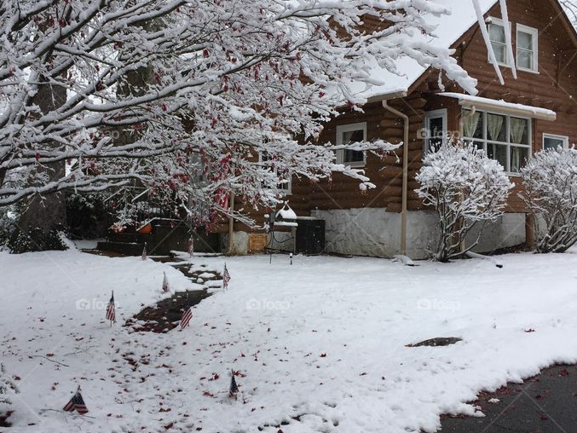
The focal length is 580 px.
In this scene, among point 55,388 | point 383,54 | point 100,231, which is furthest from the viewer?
point 100,231

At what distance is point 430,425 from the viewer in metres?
4.99

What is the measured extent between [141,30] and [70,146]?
1567 mm

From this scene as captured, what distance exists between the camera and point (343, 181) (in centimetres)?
1555

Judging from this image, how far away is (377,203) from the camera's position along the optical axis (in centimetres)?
1465

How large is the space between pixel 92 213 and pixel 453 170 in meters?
9.79

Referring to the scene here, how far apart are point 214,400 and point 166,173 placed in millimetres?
2491

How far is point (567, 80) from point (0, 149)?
17.6 m

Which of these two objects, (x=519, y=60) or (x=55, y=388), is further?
(x=519, y=60)

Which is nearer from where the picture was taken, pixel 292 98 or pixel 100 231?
pixel 292 98

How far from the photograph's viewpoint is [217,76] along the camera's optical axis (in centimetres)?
483

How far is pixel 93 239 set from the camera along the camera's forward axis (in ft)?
53.2

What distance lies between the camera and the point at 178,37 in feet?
17.0

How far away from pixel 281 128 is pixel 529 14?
13613 millimetres

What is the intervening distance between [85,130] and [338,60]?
275 cm

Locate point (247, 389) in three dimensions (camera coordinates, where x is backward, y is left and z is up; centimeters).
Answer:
(-617, 44, -181)

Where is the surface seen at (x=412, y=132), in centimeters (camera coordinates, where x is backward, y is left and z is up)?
(-1450, -306, 210)

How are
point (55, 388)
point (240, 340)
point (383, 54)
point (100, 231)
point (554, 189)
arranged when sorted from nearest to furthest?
point (383, 54), point (55, 388), point (240, 340), point (554, 189), point (100, 231)

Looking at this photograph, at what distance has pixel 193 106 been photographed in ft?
16.9

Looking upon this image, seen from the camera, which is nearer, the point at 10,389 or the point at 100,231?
the point at 10,389

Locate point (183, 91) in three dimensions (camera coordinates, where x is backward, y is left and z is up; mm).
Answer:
(-5154, 957, 1139)

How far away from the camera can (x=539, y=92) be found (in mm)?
16996

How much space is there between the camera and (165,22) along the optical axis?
23.1ft
